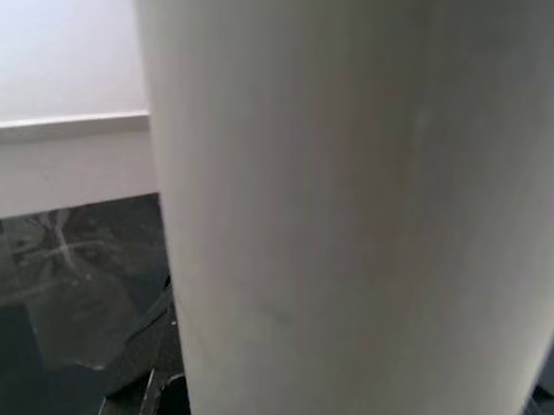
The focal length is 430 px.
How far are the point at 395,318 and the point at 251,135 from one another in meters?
0.027

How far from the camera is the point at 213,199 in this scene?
0.164 feet

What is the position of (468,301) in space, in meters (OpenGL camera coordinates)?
(0.022, -0.011, -0.049)

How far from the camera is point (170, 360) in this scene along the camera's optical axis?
66mm

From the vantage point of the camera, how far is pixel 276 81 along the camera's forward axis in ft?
0.138

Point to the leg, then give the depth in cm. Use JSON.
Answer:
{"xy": [351, 215], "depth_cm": 4.4}

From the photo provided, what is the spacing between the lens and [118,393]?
64 mm

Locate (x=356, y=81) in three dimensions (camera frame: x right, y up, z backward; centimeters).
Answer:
(0.8, 1.2, -4.0)

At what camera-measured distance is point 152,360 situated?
67 mm

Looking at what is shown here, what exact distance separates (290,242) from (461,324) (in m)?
0.023

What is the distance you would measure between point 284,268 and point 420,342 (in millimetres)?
19

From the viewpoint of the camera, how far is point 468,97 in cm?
4.0

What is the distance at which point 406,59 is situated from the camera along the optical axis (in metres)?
0.039

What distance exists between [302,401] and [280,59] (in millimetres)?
44

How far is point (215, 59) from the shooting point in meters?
0.043
